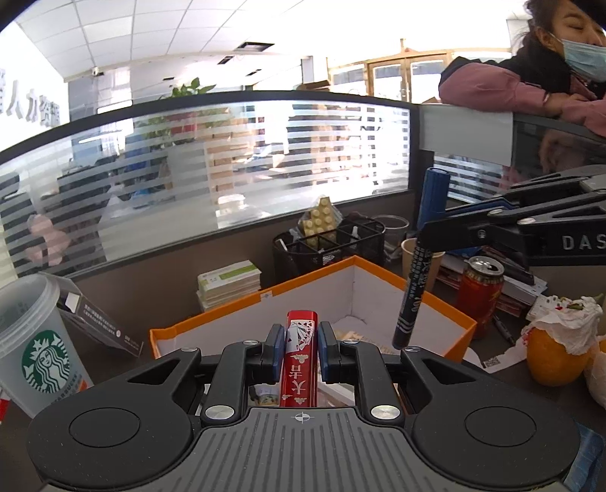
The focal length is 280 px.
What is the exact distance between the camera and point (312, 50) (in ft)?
13.860

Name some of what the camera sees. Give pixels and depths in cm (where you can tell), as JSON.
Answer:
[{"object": "red can", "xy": [478, 291], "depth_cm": 33.2}, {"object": "marker", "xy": [420, 265], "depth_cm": 17.2}, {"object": "red playing-card box", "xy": [301, 352], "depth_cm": 12.6}, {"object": "black mesh organizer", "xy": [330, 242]}, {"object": "masked person", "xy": [549, 75]}, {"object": "orange-rimmed white box", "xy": [428, 295]}]

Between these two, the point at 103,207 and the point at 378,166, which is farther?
the point at 378,166

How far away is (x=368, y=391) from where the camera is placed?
0.070 meters

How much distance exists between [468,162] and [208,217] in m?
0.557

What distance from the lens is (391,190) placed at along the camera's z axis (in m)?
0.638

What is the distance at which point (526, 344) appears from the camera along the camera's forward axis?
0.324m

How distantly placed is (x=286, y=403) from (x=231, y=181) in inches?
15.15

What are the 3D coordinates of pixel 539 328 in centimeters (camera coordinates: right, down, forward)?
(29.5, 8.3, 25.6)

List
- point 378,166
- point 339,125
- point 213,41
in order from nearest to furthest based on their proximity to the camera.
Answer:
point 339,125
point 378,166
point 213,41

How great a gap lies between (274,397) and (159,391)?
0.260 m

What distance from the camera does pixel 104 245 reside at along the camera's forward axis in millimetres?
348

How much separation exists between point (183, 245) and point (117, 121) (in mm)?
219

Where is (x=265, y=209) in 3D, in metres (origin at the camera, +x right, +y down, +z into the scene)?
(-0.067, -0.091, 0.482)

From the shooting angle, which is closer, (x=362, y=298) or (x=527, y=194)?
(x=527, y=194)

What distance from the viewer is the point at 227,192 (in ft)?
1.421

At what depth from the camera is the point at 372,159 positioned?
573mm

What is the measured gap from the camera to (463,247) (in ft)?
0.455
